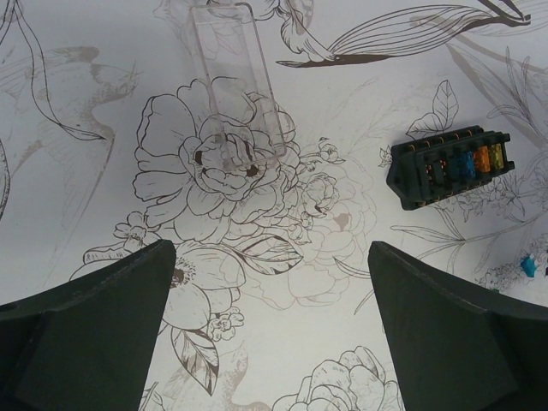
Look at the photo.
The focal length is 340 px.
Would the hand remain short of the yellow fuse at x=482, y=166 following a 200 mm forward move along its axis? (Y/N)
N

Tell me how far the end effector's fingertips are from the flower-print table cover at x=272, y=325.
approx. 102 mm

Which way is the yellow fuse at x=482, y=166 from the fingertips, left or right, and how far?
164 mm to the right

